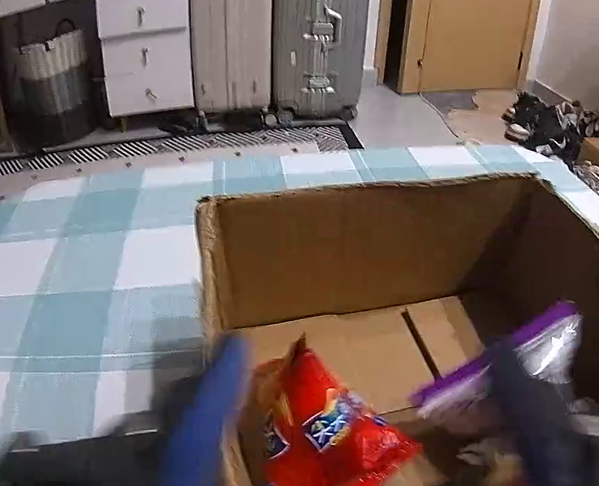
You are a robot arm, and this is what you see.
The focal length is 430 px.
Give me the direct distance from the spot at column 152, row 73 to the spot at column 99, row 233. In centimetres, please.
Straight line: 181.4 cm.

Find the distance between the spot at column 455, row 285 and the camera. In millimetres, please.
I'd estimate 342 mm.

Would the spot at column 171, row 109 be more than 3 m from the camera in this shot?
No

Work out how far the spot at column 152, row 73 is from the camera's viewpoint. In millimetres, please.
1963 mm or so.

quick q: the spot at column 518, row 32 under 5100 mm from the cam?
Yes

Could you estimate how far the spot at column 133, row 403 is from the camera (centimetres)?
Approximately 28.6 cm.

